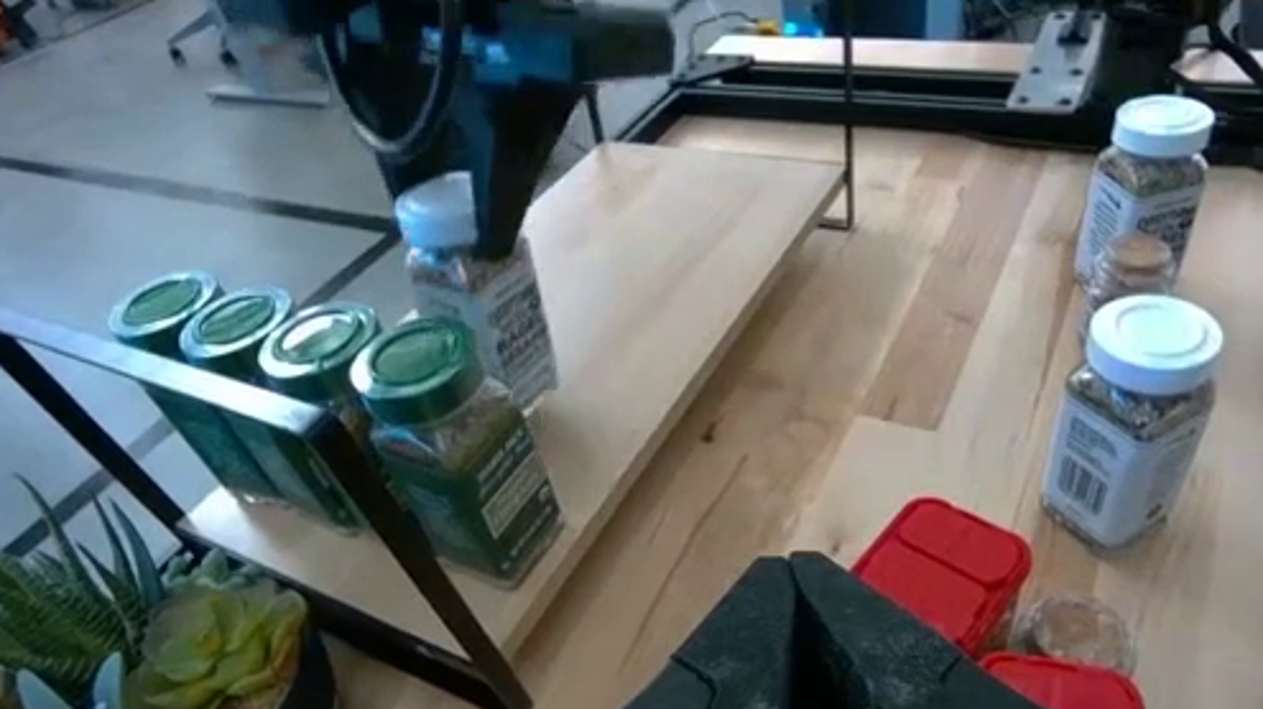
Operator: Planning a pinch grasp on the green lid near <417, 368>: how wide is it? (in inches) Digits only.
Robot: 1.6
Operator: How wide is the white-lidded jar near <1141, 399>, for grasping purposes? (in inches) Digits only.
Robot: 2.1
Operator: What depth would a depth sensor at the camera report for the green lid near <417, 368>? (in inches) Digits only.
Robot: 11.1
